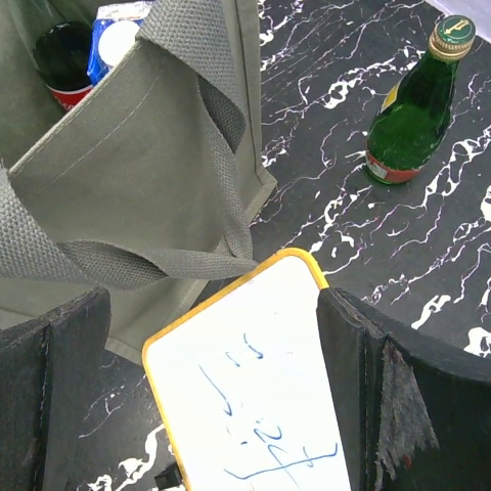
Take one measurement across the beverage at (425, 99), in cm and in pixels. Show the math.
True size ≈ 4.9 cm
Endpoints: (396, 85), (449, 112)
Size in pixels = √((449 - 396)² + (112 - 85)²) = 59 px
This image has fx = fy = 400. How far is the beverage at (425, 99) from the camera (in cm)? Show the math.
Distance = focal length × true size / size in pixels = 400 × 4.9 / 59 = 33.2 cm
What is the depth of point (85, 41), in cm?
30.7
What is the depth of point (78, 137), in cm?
16.2
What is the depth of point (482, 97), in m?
0.463
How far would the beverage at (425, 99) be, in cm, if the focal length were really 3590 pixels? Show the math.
Distance = focal length × true size / size in pixels = 3590 × 4.9 / 59 = 298.2 cm
